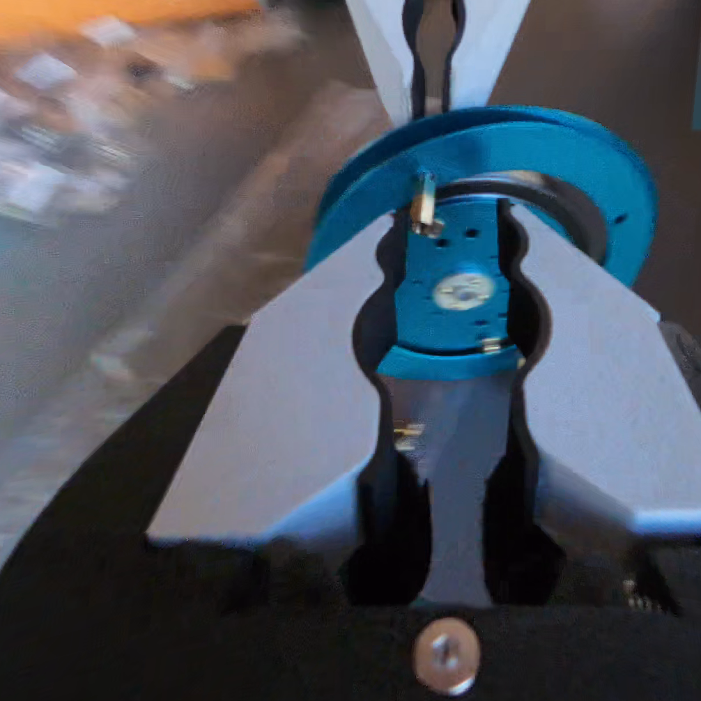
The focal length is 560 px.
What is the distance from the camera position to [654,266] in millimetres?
231

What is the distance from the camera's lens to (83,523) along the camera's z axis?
7.5 centimetres

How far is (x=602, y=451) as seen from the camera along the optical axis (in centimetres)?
7.0

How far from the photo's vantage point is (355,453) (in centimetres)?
7.6

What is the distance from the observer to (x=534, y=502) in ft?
0.241

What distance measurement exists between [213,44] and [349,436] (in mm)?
435

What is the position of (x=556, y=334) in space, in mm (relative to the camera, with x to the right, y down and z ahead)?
(34, -3, 88)

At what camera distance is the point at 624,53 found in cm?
29.4

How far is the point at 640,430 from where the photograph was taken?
0.236 ft

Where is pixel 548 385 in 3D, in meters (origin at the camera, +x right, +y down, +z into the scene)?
(0.030, 0.005, 0.080)

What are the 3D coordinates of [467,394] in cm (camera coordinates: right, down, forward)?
(5.1, 1.8, 23.5)

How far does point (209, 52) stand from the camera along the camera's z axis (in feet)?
1.370

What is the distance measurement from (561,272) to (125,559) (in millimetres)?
79

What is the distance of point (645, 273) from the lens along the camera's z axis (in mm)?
231
